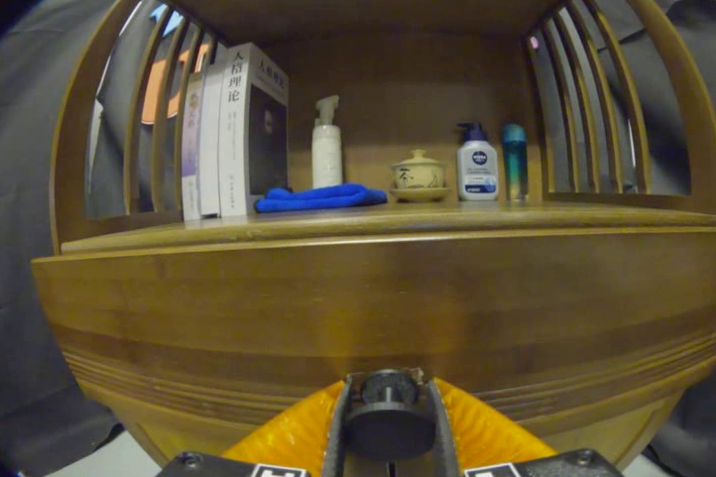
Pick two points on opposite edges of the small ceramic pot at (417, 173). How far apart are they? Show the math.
True size ≈ 6.9 cm
Edges: (393, 170), (444, 168)
Size in pixels = √((444 - 393)² + (170 - 168)²) = 51 px
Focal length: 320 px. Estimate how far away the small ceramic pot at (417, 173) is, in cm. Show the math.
Distance = focal length · true size / size in pixels = 320 · 6.9 / 51 = 43.3 cm
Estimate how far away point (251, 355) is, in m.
0.141
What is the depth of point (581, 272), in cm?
13.1
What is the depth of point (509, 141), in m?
0.439
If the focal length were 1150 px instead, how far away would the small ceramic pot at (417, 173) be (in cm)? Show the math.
Distance = focal length · true size / size in pixels = 1150 · 6.9 / 51 = 155.6 cm
